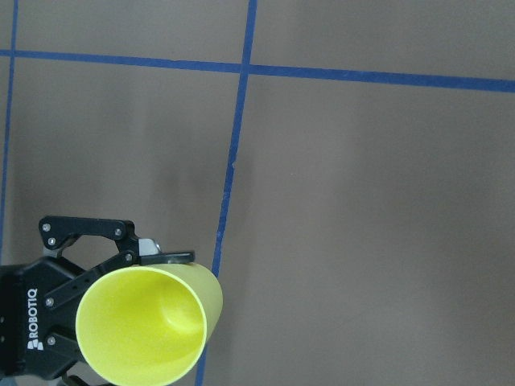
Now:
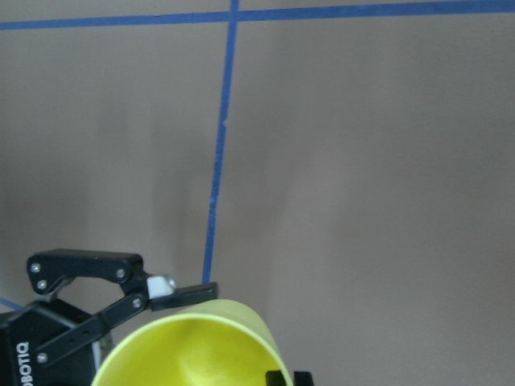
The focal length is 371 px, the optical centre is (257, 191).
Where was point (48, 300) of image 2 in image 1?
moved
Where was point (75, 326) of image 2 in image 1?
moved
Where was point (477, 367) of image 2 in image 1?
out of view
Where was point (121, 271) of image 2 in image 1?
moved
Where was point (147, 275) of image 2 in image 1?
moved
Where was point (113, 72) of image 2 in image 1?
[129, 108]
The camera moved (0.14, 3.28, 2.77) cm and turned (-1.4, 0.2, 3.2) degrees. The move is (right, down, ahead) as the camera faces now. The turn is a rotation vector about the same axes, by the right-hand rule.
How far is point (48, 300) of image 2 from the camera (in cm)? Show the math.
Same point in image 1: it moved, so can't triangulate
Depth by eye: about 23.0 cm
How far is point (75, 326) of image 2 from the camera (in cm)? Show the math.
Same point in image 1: it moved, so can't triangulate
Depth by eye: about 22.0 cm
